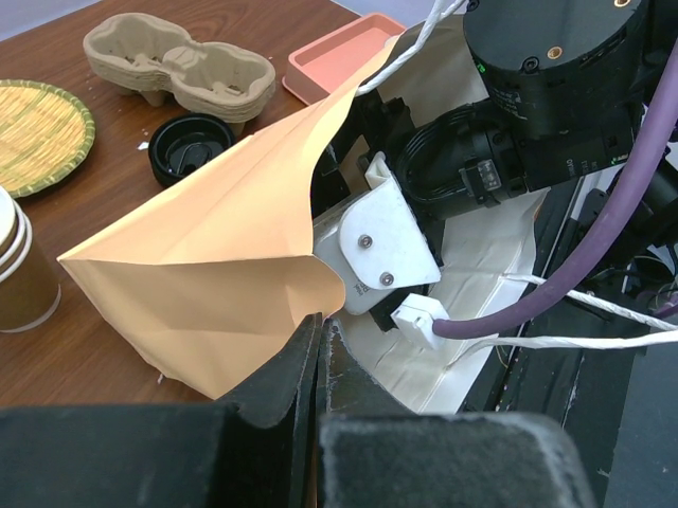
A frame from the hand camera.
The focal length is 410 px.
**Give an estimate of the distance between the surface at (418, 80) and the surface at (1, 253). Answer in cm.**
About 29.0 cm.

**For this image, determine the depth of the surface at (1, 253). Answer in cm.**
About 27.4 cm.

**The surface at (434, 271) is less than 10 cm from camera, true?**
No.

